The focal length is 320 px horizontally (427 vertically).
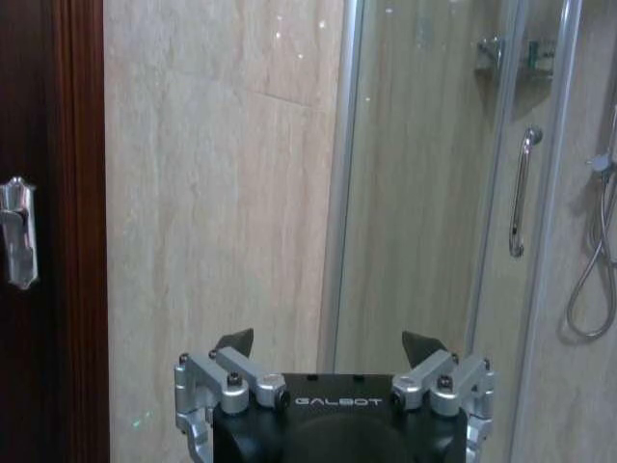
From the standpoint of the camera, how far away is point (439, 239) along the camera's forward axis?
2.097ft

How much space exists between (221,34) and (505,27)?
0.525 metres

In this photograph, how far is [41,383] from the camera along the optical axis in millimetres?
608

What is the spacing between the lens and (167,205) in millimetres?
608

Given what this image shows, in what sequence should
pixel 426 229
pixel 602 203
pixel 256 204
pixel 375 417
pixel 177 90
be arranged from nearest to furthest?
1. pixel 375 417
2. pixel 177 90
3. pixel 426 229
4. pixel 256 204
5. pixel 602 203

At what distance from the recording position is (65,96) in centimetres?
48.5

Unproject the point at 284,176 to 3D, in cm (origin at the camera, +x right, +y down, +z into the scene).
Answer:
(-6.7, -10.5, 75.1)

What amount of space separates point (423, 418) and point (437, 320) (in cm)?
55.5

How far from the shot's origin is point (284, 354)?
82.2 cm

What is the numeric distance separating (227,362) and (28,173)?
62.1cm

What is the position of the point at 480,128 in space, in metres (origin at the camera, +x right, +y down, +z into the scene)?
(0.309, -0.146, 0.579)

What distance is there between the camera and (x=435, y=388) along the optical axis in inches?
5.35

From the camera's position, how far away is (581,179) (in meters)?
1.059

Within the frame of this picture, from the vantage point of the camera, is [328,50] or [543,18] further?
[328,50]

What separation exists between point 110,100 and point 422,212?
0.609m

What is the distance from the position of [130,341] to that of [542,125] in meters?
0.786

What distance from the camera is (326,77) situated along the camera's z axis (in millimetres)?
781

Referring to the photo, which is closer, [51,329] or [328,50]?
[51,329]

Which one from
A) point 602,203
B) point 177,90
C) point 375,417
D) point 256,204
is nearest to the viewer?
point 375,417

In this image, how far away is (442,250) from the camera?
631 mm

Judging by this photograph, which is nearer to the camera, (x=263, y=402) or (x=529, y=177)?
(x=263, y=402)

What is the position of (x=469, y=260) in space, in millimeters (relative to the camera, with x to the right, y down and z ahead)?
(292, 37, 589)

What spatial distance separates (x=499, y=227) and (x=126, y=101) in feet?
2.199
